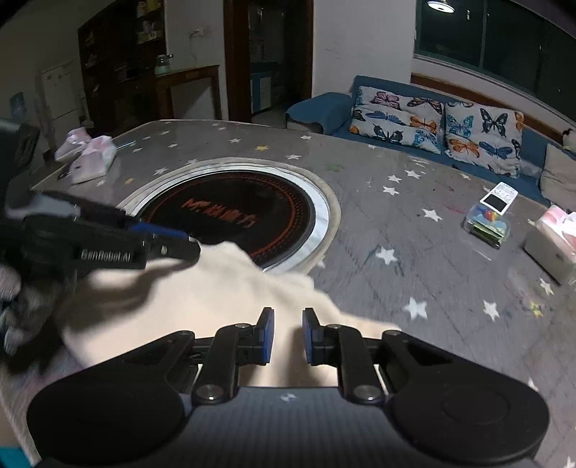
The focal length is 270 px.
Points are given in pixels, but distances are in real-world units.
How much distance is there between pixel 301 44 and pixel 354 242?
12.796 feet

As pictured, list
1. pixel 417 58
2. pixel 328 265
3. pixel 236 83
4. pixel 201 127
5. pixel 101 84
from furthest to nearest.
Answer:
pixel 101 84 > pixel 236 83 > pixel 417 58 > pixel 201 127 > pixel 328 265

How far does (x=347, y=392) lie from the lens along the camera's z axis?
0.180ft

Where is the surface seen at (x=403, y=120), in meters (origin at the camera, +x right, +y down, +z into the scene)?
(0.746, -0.830, 1.471)

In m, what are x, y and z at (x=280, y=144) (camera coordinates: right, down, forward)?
(-0.014, -0.202, 0.494)

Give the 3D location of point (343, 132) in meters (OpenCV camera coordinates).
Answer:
(0.337, -0.701, 1.483)

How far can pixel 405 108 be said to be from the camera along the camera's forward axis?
1.476m

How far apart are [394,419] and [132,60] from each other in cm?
399.0

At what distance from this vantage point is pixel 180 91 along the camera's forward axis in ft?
7.621

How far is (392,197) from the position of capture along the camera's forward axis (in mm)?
350

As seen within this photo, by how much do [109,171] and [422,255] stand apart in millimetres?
566

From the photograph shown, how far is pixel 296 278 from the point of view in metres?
0.234

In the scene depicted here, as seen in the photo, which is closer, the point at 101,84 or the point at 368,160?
the point at 368,160

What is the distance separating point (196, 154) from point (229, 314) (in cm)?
38.7

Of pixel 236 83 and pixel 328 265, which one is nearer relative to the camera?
pixel 328 265

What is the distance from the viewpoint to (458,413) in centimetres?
4.0

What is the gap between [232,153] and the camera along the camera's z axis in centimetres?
46.7

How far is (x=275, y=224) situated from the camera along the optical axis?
30.8 centimetres

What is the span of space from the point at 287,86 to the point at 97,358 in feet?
13.209

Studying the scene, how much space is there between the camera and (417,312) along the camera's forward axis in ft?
0.683

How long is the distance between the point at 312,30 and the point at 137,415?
2316mm

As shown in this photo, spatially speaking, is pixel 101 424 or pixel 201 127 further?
pixel 201 127

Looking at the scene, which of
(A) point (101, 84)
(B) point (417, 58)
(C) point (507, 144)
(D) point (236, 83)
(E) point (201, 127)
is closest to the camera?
(E) point (201, 127)
